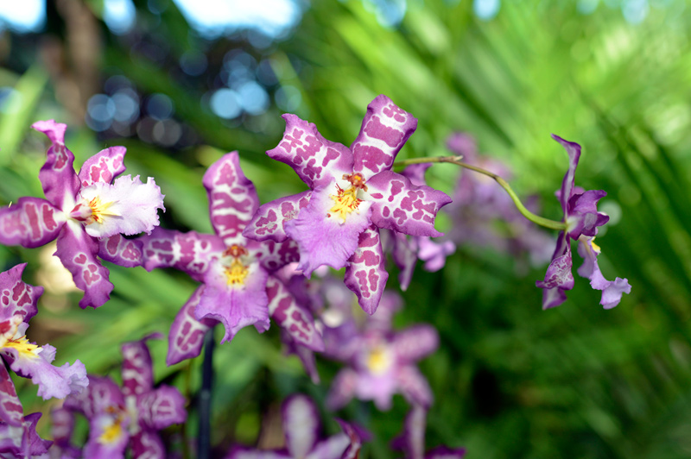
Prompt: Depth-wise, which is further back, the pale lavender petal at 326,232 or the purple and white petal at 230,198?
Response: The purple and white petal.

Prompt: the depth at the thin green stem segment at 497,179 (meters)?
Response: 0.22 m.

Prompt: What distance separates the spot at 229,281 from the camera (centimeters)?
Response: 24 cm.

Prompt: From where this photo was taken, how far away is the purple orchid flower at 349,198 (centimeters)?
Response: 23 cm.

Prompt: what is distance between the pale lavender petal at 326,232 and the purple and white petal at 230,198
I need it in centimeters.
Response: 5 cm.

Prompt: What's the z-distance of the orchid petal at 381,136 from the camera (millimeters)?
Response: 227 mm.

